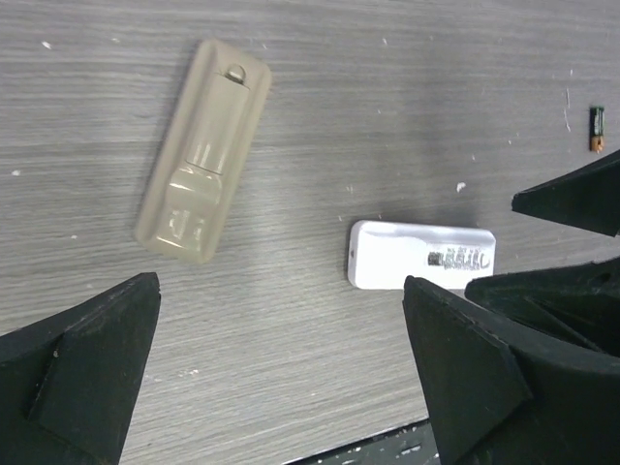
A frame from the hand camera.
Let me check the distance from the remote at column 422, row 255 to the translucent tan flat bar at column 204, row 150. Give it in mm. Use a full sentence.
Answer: The actual distance between the remote at column 422, row 255 and the translucent tan flat bar at column 204, row 150 is close to 175 mm.
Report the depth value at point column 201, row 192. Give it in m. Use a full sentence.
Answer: In camera coordinates, point column 201, row 192 has a depth of 0.243 m.
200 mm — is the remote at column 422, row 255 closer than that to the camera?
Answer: Nope
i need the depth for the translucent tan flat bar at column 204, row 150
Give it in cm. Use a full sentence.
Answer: The z-distance from the camera to the translucent tan flat bar at column 204, row 150 is 24.2 cm.
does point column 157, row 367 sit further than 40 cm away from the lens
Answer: Nope
